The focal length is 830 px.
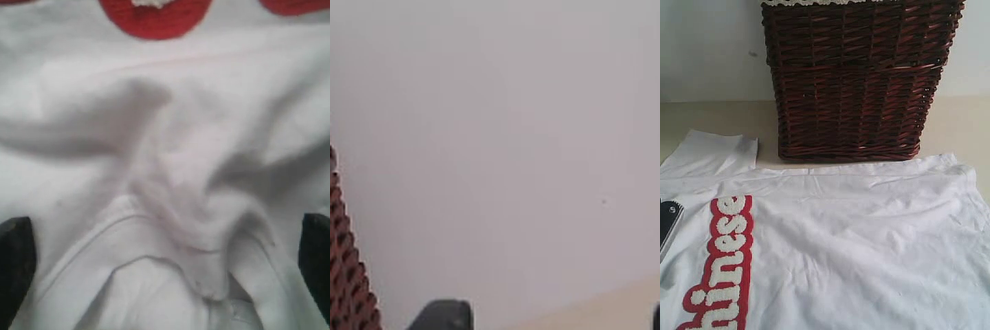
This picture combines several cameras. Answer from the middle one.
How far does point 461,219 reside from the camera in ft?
2.18

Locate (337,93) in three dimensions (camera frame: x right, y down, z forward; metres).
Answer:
(-0.115, -0.053, 0.622)

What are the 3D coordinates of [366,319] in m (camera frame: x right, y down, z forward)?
(-0.089, 0.107, 0.598)

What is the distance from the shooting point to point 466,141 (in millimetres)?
642

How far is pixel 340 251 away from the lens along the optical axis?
56.5cm

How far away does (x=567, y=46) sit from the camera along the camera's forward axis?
62.4 cm

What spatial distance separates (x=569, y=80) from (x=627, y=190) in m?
0.10

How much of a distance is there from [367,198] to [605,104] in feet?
0.64

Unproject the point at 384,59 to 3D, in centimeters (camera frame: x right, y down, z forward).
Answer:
(-8.0, -7.7, 61.6)

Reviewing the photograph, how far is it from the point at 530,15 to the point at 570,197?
15.0cm

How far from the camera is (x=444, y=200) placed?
25.86 inches

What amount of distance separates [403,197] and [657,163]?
0.20m

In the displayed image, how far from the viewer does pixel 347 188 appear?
0.65 m

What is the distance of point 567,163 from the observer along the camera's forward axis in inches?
25.80

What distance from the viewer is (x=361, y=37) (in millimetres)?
609

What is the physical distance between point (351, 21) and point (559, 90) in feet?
0.53

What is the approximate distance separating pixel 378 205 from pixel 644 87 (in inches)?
8.86

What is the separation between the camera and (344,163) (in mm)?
640
